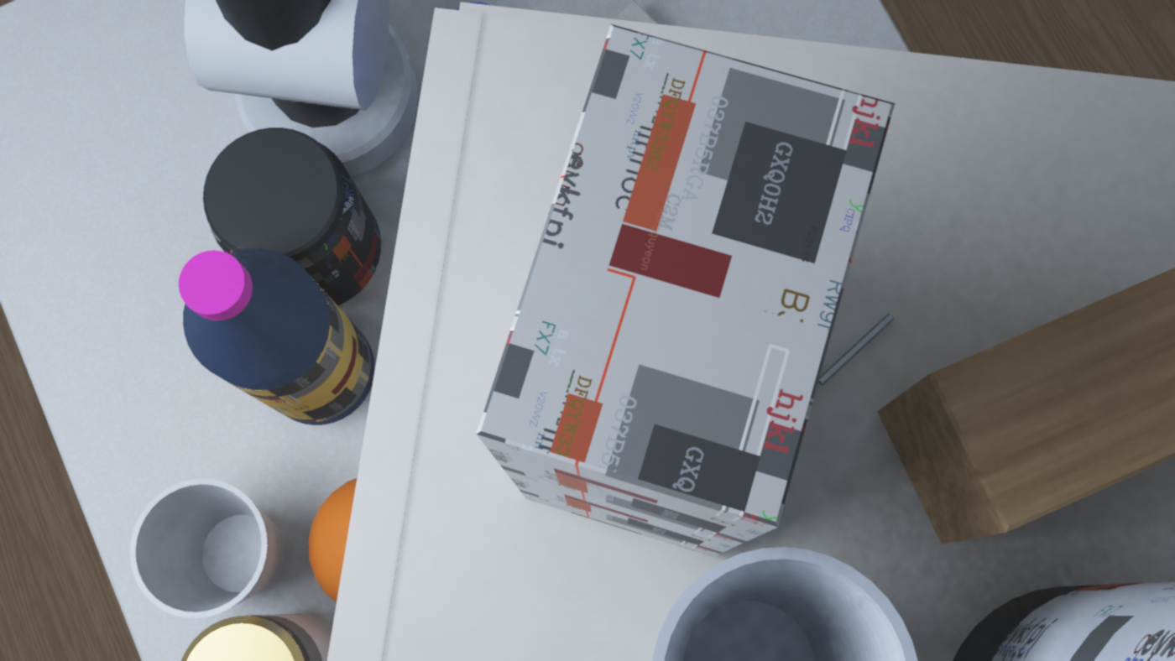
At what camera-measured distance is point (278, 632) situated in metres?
0.641

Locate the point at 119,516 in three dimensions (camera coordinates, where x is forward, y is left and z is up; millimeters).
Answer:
(775, 284, -113)

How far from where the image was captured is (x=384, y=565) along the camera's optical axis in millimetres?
414

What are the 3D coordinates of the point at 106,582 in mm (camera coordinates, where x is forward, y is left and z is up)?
(1592, 600, -314)

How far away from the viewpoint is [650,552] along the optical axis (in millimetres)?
415

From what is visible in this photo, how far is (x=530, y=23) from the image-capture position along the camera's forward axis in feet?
1.490

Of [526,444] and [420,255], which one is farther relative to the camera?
[420,255]

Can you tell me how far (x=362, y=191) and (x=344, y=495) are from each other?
208 millimetres

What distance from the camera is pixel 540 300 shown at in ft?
0.866

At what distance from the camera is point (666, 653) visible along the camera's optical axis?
32.6 centimetres

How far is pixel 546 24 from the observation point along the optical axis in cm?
45.4

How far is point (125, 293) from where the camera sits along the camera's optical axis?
2.640 feet

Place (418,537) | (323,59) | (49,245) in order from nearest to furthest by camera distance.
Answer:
(418,537), (323,59), (49,245)

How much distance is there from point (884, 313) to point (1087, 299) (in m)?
0.068

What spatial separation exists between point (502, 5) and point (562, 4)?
4.0 cm

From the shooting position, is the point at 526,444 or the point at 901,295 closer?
the point at 526,444

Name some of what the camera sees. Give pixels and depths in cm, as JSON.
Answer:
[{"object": "jar", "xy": [294, 208], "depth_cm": 69.3}, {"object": "cup", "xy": [204, 549], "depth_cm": 76.6}]

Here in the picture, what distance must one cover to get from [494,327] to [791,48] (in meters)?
0.144
